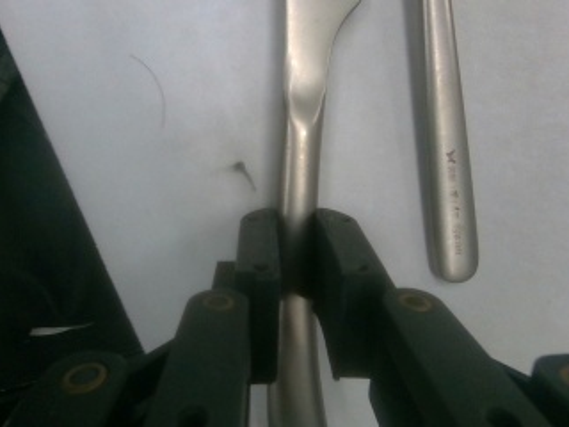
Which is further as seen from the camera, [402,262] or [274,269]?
[402,262]

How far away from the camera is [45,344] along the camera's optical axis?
6.46 inches

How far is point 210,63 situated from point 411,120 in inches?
2.31

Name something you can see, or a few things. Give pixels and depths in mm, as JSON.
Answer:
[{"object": "knife", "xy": [303, 178], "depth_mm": 92}]

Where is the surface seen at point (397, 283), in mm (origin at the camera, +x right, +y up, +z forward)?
(34, -22, 121)

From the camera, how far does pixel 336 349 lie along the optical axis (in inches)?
2.91

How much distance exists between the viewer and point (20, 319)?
0.526 ft

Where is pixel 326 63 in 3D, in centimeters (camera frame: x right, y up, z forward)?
(1.1, 3.9, 10.1)

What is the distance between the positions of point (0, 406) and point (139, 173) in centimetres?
13.9

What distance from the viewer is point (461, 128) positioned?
0.372 ft

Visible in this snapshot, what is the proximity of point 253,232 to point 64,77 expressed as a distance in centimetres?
6.8

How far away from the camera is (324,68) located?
0.098 m

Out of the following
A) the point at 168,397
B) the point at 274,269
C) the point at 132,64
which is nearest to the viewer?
the point at 168,397

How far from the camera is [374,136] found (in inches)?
4.42

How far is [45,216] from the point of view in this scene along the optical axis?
0.152 metres

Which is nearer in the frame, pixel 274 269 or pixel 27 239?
pixel 274 269

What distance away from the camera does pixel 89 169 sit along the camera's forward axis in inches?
4.12

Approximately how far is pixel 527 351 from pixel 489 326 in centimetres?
1.6
